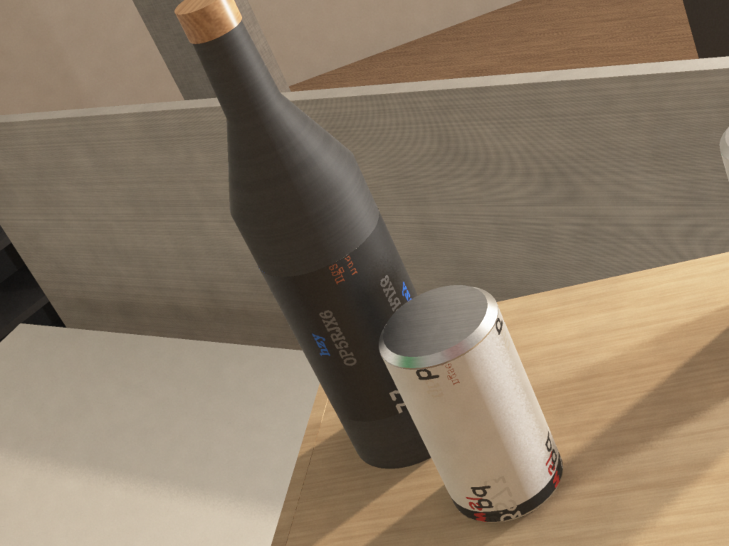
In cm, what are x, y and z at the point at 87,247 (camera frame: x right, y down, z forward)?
(-40.2, -3.8, 182.0)

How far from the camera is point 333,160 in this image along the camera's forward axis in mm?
673

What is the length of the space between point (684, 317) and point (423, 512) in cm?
20.4

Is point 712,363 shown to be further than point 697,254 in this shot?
No

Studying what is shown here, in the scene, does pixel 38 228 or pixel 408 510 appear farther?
pixel 38 228

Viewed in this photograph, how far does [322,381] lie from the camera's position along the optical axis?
2.438 feet

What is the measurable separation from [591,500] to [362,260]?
18.0 cm

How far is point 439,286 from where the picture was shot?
1.454m

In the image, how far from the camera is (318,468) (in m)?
0.789

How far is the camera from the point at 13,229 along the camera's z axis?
1.904 m

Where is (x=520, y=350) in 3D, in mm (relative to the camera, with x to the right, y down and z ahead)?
(101, 50, 808)

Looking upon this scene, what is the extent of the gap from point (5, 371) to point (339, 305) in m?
1.248

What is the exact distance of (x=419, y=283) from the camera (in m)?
1.470

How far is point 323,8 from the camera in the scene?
4.129m

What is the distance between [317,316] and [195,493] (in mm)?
763

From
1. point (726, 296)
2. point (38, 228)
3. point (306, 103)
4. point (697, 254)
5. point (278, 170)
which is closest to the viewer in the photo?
point (278, 170)

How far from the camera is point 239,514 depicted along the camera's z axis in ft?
4.427
